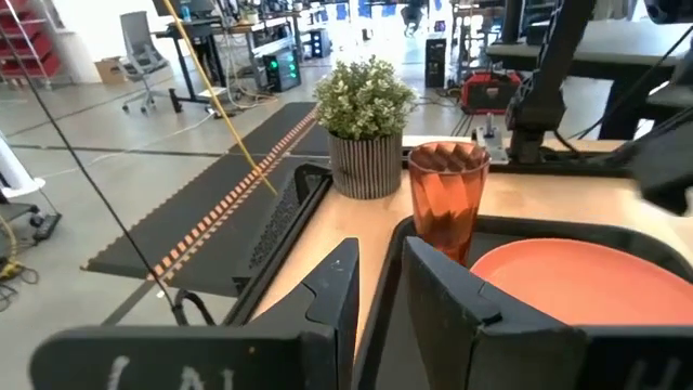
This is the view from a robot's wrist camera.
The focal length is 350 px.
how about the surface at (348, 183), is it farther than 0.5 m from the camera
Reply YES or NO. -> YES
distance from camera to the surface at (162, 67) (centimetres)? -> approximately 432.5 cm
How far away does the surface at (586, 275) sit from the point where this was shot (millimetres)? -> approximately 416 mm
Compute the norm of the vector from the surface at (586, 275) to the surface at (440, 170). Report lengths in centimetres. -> approximately 21.6 cm
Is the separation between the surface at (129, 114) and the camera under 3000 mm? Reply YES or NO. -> NO
